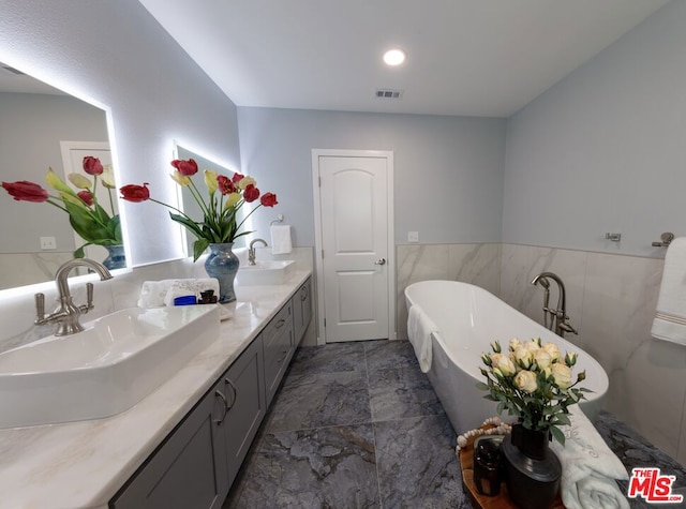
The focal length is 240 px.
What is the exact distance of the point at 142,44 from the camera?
1.27m

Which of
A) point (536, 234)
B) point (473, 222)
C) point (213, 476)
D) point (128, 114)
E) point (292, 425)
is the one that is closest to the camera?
point (213, 476)

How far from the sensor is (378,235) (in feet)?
8.51

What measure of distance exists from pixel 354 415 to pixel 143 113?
7.28 ft

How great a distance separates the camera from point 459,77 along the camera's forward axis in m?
1.91

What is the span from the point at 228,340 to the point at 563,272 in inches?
97.4

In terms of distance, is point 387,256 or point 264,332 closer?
point 264,332

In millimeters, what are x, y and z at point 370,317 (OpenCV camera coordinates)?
(310, 717, 2705)

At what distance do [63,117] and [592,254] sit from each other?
304 centimetres

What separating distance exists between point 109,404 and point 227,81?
2.28m

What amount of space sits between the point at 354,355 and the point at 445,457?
118 cm

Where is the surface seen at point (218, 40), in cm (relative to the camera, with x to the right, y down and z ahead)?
(-79, -136, 152)

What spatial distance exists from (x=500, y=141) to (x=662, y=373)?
228 cm

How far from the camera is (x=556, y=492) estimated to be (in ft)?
2.27

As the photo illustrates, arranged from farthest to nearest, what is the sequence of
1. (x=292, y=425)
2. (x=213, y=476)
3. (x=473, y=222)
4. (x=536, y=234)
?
(x=473, y=222)
(x=536, y=234)
(x=292, y=425)
(x=213, y=476)

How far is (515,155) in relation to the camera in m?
2.50

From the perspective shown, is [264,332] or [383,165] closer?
[264,332]

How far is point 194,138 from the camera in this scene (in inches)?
67.4

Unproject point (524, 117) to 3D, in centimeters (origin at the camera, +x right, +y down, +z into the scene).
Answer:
(179, -135, 235)

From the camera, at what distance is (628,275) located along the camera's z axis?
1505 mm

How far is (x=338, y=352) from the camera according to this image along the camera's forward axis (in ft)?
8.18

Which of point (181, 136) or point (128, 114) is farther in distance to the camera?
point (181, 136)

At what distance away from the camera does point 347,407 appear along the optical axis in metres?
1.71
